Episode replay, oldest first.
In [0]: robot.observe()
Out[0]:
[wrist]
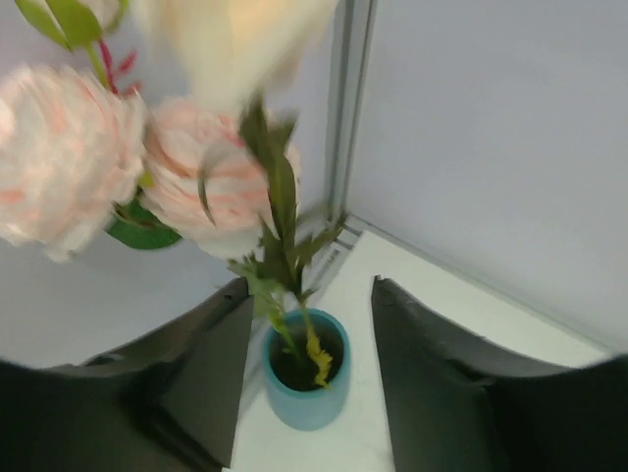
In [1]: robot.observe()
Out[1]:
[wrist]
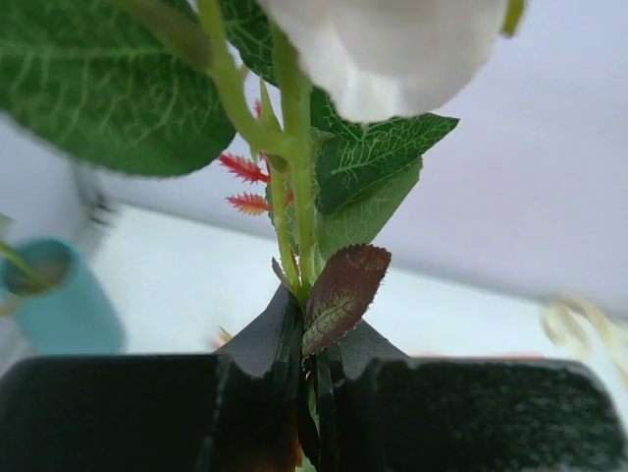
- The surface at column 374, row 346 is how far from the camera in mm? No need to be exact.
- Approx. 81 millimetres
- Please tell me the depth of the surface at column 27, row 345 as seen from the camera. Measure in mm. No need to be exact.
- Approx. 520 millimetres
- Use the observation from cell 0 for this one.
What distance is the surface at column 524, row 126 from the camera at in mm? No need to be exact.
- Approx. 358 millimetres
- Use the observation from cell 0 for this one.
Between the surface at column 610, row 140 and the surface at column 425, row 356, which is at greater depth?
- The surface at column 610, row 140
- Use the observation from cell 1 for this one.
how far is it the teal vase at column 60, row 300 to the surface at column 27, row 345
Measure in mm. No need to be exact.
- Approx. 248 millimetres
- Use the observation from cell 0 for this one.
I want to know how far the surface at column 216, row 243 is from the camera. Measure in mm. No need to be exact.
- Approx. 183 millimetres
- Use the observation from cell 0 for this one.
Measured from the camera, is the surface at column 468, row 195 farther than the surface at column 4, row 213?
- Yes
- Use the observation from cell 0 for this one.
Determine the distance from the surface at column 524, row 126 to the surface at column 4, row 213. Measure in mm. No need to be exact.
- Approx. 391 millimetres
